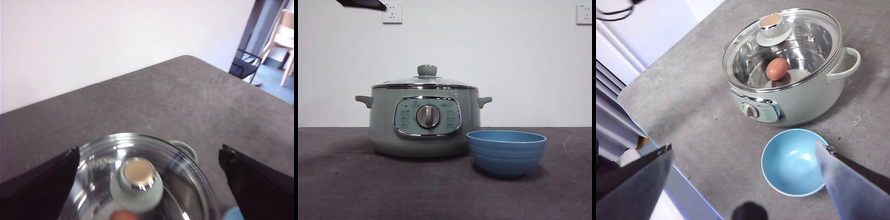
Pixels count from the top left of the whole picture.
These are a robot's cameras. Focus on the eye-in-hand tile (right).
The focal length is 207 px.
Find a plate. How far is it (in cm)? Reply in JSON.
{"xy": [766, 151], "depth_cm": 38.4}
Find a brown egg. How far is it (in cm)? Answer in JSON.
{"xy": [777, 69], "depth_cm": 45.5}
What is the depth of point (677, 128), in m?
0.576
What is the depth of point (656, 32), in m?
1.421
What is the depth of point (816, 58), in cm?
47.1
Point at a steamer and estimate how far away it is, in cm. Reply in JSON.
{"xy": [807, 108], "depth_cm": 38.2}
